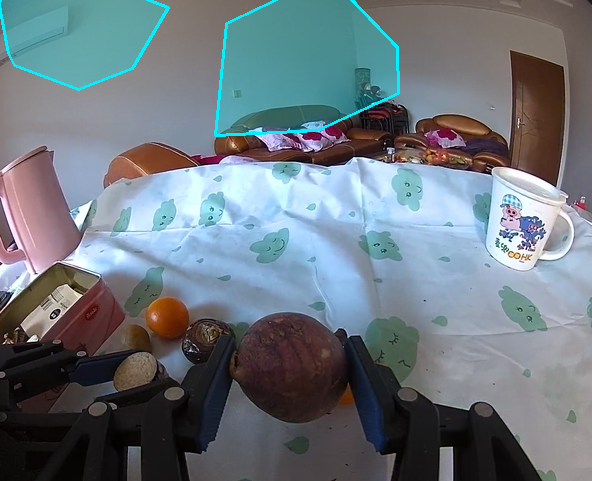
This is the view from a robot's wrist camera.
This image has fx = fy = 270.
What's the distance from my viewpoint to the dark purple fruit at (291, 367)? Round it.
9 cm.
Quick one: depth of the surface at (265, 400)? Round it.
9 cm.
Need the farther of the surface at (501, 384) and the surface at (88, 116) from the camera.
The surface at (88, 116).
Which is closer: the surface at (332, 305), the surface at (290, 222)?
The surface at (332, 305).
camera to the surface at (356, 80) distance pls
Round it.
398 cm.
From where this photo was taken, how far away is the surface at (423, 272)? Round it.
24 cm.
